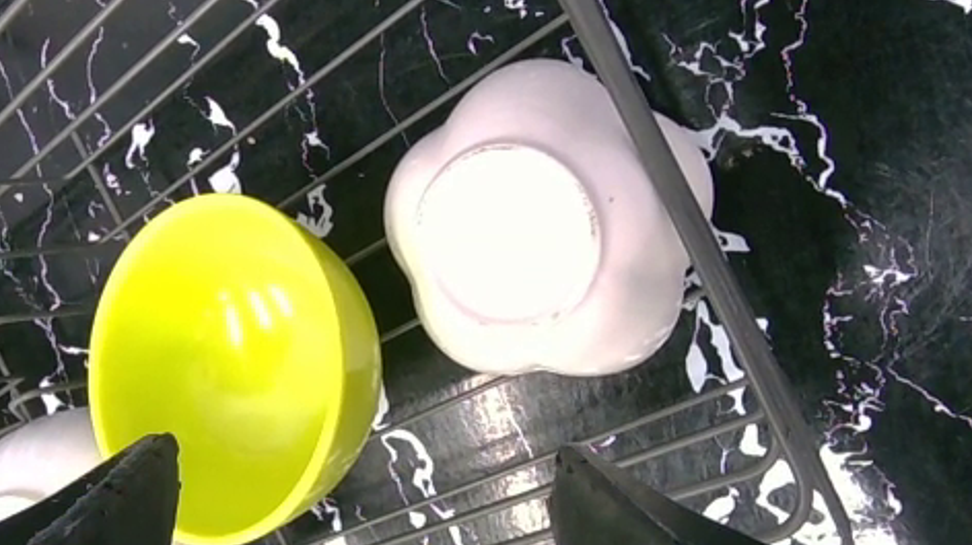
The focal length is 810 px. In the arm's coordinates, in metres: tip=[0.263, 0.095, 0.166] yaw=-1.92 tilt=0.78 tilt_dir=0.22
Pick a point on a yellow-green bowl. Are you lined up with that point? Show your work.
Yellow-green bowl: at (231, 340)
Where the gripper would land, going straight down: (518, 355)
Offset right in the image ≈ -0.109 m
Offset up in the image ≈ -0.007 m
Image right, in the arm's axes = (cos(yaw), sin(yaw)) = (cos(-1.92), sin(-1.92)) = (-0.342, -0.940)
Image up, in the arm's axes = (-sin(yaw), cos(yaw)) = (0.940, -0.342)
Move = offset right × image right + offset up × image up = -0.109 × (-0.342, -0.940) + (-0.007) × (0.940, -0.342) = (0.031, 0.105) m
Target = tip + move = (0.263, 0.095) + (0.031, 0.105) = (0.294, 0.200) m
Distance to move = √(0.031² + 0.105²) = 0.109 m
Lined up (within 0.02 m)? 0.109 ≥ 0.02, so no
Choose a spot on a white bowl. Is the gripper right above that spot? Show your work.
White bowl: at (50, 451)
Where the gripper would land, going straight down: (518, 355)
Offset right in the image ≈ -0.160 m
Offset up in the image ≈ -0.045 m
Image right, in the arm's axes = (cos(yaw), sin(yaw)) = (cos(-1.92), sin(-1.92)) = (-0.342, -0.940)
Image up, in the arm's axes = (-sin(yaw), cos(yaw)) = (0.940, -0.342)
Move = offset right × image right + offset up × image up = -0.160 × (-0.342, -0.940) + (-0.045) × (0.940, -0.342) = (0.012, 0.166) m
Target = tip + move = (0.263, 0.095) + (0.012, 0.166) = (0.275, 0.261) m
Distance to move = √(0.012² + 0.166²) = 0.166 m
Lined up (within 0.02 m)? 0.166 ≥ 0.02, so no
